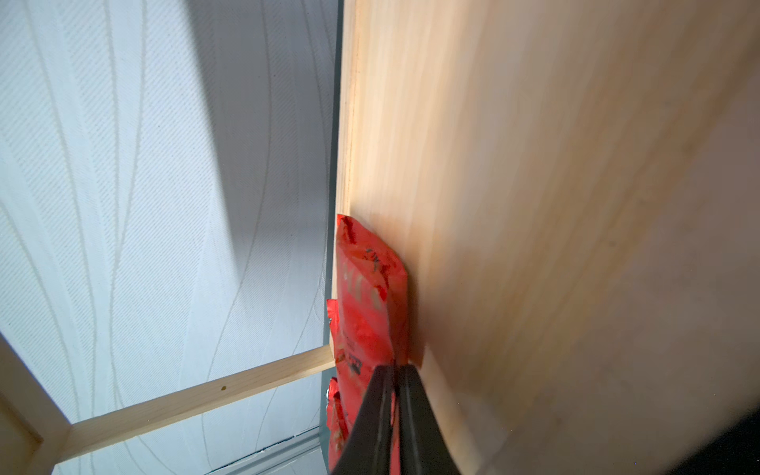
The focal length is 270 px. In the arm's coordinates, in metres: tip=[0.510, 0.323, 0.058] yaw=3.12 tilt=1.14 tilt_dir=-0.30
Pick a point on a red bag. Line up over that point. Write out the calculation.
Red bag: at (368, 312)
Where the gripper would land: (442, 363)
Offset right in the picture ≈ -0.016 m
Offset up in the picture ≈ 0.018 m
Picture right, in the arm's axes = (cos(yaw), sin(yaw)) = (cos(3.12), sin(3.12)) = (-1.000, 0.022)
Picture up, in the arm's axes = (-sin(yaw), cos(yaw)) = (-0.022, -1.000)
Move = offset right × picture right + offset up × picture up = -0.016 × (-1.000, 0.022) + 0.018 × (-0.022, -1.000) = (0.016, -0.018) m
Goal = tip + move = (0.510, 0.323) + (0.016, -0.018) = (0.526, 0.305) m
Length of the move = √(0.016² + (-0.018)²) = 0.024 m
Already lined up (within 0.02 m)? 0.024 ≥ 0.02, so no
